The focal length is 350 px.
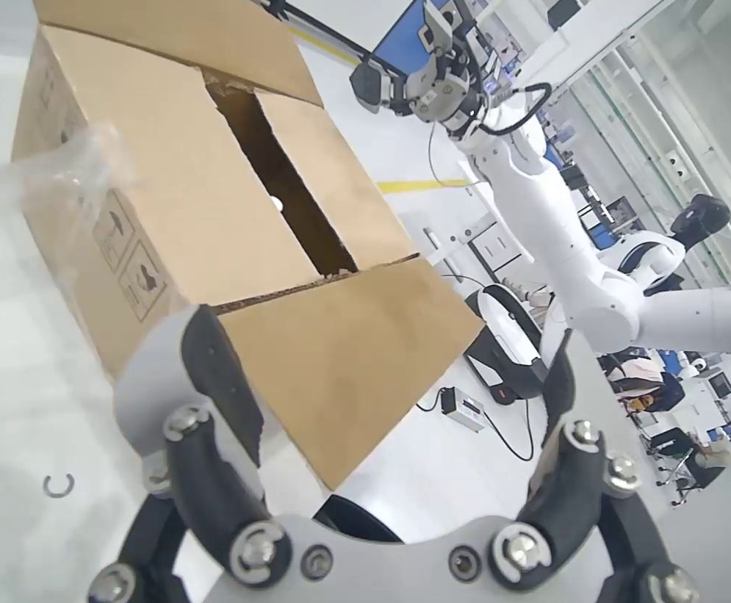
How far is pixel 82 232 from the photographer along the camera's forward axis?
25.1cm

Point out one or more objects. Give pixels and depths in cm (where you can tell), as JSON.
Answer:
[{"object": "small C-shaped ring", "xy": [57, 487]}, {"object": "box", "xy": [206, 206], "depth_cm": 24.2}]

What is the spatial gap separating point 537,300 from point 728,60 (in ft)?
29.052

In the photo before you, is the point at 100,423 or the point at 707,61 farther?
the point at 707,61

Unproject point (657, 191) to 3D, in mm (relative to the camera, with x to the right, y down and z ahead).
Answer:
(6608, -2534, 7402)

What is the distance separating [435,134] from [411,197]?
2385mm

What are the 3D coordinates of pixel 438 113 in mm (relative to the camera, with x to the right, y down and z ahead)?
(91, -238, 444)

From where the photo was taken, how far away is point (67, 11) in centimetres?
24.1

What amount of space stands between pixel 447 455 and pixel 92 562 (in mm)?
1561

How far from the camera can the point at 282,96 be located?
1.353ft

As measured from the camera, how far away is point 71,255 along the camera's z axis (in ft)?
0.893

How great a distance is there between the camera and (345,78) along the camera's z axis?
10.959ft

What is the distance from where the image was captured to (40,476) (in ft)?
0.787

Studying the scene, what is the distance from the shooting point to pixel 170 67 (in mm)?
292

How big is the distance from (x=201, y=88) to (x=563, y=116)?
942.2 cm

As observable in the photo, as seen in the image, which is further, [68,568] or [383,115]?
[383,115]

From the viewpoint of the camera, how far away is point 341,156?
0.446 m

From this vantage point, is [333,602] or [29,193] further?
[29,193]
